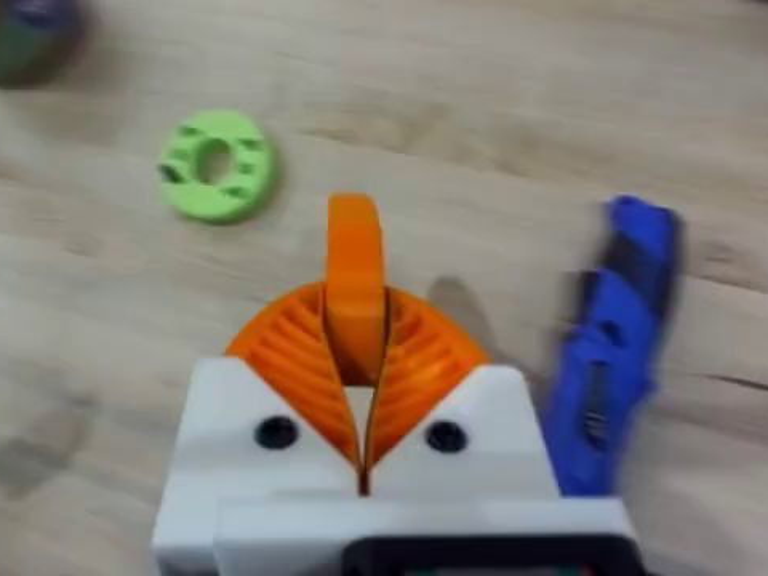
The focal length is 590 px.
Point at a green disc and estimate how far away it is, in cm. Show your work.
Position in the image: (221, 200)
Edge pixels: (160, 166), (272, 166)
Apparent size = 272 − 160 = 112 px
Actual size ≈ 8.9 cm
Depth = focal length × actual size ÷ apparent size = 590 × 8.9 ÷ 112 = 46.9 cm
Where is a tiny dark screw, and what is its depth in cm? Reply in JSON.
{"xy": [445, 434], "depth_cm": 13.9}
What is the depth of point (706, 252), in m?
0.386
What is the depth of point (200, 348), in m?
0.436
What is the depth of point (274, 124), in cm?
47.1
